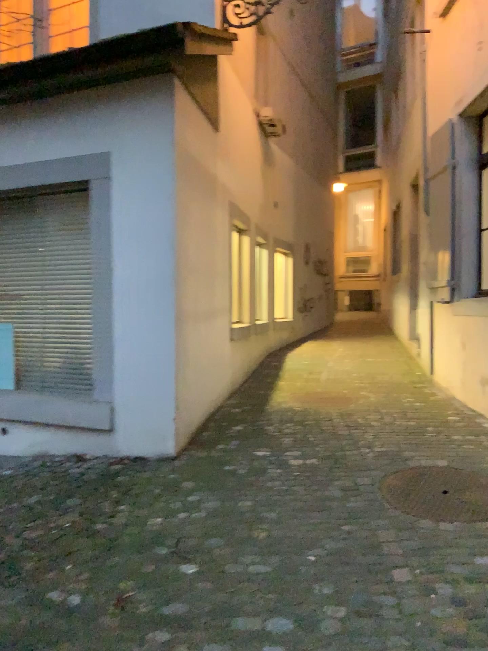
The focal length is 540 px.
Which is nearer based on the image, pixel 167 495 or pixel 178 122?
pixel 167 495

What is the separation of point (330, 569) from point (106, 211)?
9.59ft

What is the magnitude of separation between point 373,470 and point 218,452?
1.12 m

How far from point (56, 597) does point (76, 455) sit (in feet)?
6.30

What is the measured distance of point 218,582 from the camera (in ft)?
7.73

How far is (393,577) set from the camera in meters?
2.34

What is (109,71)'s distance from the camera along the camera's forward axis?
3848 millimetres

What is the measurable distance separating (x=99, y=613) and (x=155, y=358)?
191 centimetres

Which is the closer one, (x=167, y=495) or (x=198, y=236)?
(x=167, y=495)

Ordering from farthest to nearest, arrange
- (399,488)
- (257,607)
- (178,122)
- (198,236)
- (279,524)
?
1. (198,236)
2. (178,122)
3. (399,488)
4. (279,524)
5. (257,607)

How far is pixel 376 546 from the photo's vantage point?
102 inches

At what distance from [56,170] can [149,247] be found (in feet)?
3.53

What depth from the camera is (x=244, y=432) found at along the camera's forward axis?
4375mm

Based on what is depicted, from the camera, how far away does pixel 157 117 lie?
3.87 meters

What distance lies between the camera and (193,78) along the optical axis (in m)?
4.48

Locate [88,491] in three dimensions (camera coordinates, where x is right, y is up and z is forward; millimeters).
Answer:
(-970, -1086, 3408)

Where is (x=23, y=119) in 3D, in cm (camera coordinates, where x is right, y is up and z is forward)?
(-173, 156, 426)

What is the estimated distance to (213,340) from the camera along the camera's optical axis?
4754 mm

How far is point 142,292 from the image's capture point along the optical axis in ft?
12.9

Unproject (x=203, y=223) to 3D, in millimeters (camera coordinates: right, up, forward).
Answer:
(-334, 797, 4562)

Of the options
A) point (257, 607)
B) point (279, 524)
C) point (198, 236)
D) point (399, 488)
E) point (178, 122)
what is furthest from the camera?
point (198, 236)

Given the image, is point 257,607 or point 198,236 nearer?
point 257,607

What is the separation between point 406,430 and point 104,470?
229cm
